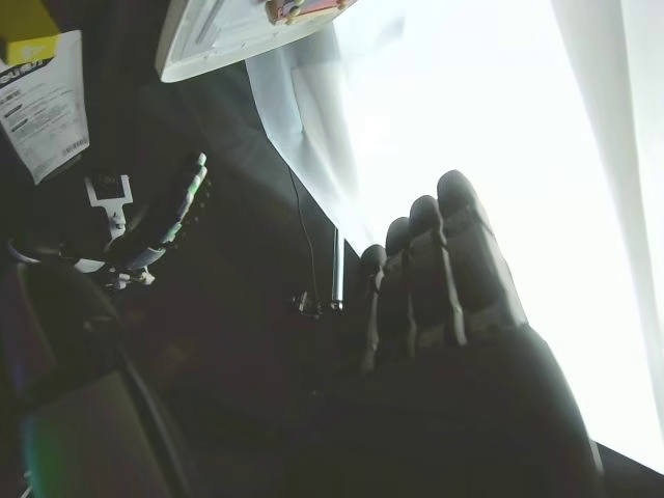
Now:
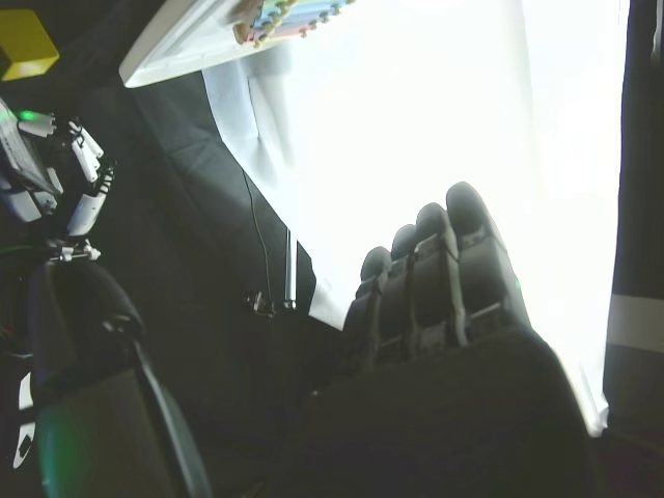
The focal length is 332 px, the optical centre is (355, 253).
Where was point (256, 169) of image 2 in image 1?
[301, 165]
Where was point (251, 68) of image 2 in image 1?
[295, 59]
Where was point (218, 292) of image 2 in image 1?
[266, 291]
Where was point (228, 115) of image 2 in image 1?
[272, 109]
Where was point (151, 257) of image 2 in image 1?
[202, 256]
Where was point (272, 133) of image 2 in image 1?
[316, 126]
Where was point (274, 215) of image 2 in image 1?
[321, 212]
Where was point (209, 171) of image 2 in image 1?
[256, 169]
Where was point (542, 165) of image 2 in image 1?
[640, 140]
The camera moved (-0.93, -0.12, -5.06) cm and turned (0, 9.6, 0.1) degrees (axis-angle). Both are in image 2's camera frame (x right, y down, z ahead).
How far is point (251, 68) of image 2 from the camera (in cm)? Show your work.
Match in image 1: (295, 59)
Lens distortion: small
With the camera's turn undone = (295, 59) rotated by (0, -9.6, -0.1) degrees = (235, 50)
Shift in y = 50 - 68 = -18 px
Pixels from centre = 50 - 253 = -203 px
Depth = (focal length * move down - pixels from centre * move ahead) / shift = (332 * (-0.12) - (-203) * (-5.06)) / (-18) = (-39.84 - 1027.18) / (-18) = -1067.02 / (-18) = 59.3 cm
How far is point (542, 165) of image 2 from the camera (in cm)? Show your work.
Match in image 1: (640, 140)
Lens distortion: too large to triangulate
Depth by eye: about 38.2 cm
